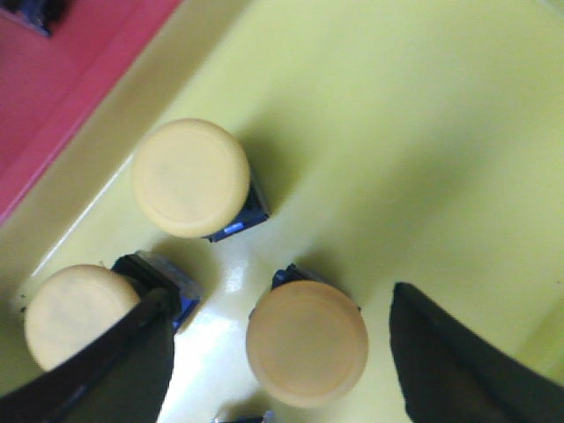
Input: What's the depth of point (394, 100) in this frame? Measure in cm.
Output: About 21.0 centimetres.
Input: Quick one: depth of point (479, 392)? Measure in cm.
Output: About 6.9 centimetres.
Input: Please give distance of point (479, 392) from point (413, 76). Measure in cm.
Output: About 17.0 centimetres.
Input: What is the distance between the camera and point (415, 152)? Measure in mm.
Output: About 207 millimetres.
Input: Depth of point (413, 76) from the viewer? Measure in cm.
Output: About 21.0 centimetres.
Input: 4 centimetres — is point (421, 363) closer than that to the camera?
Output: No.
